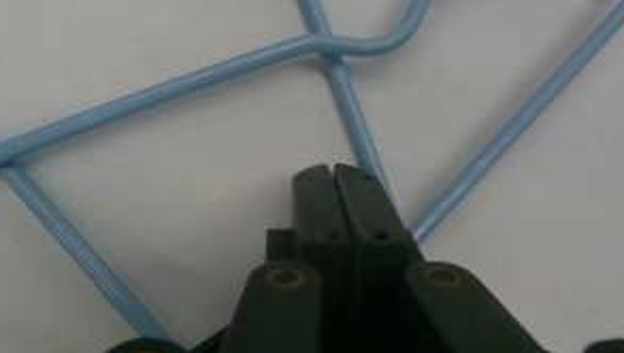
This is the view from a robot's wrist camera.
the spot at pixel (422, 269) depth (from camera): 0.070m.
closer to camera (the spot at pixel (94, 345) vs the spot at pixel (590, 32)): The spot at pixel (94, 345).
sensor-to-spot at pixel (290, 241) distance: 0.084m.
